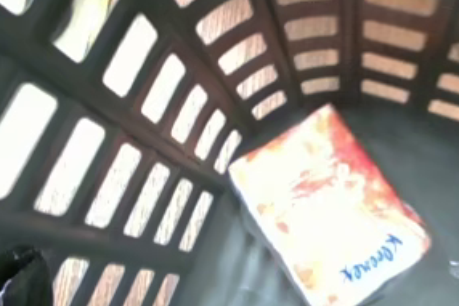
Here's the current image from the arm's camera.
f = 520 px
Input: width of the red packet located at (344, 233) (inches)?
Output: 2.1
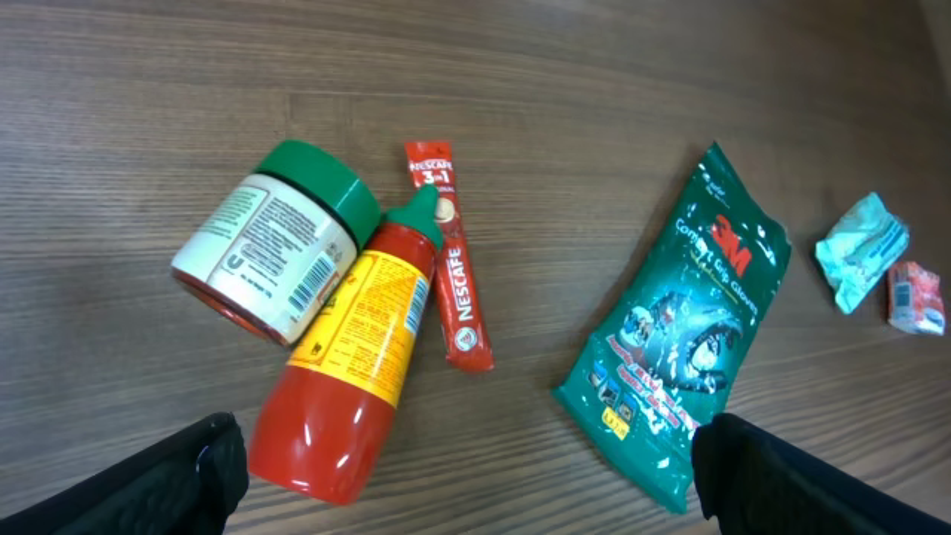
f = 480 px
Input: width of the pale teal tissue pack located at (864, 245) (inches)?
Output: 3.6
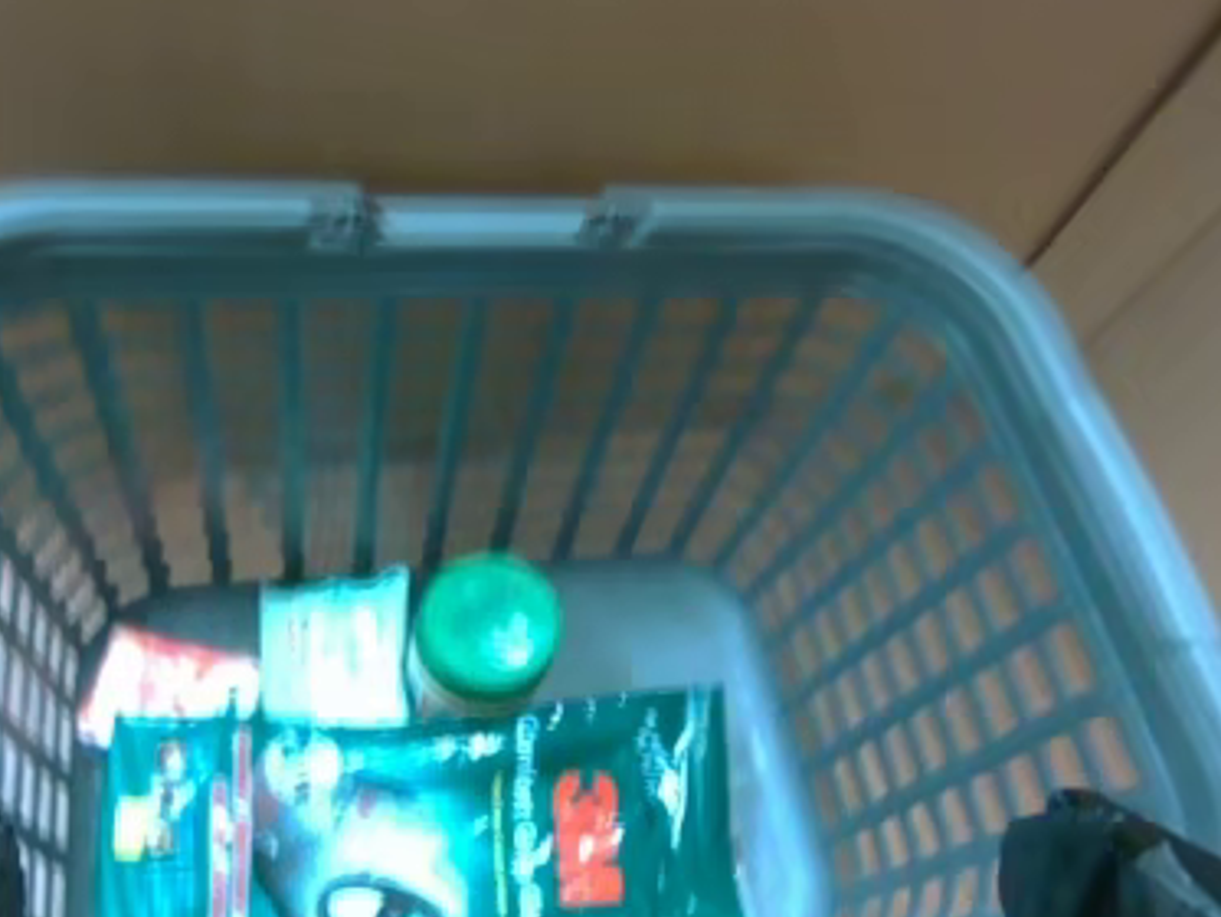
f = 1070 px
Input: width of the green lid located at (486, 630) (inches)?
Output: 2.4
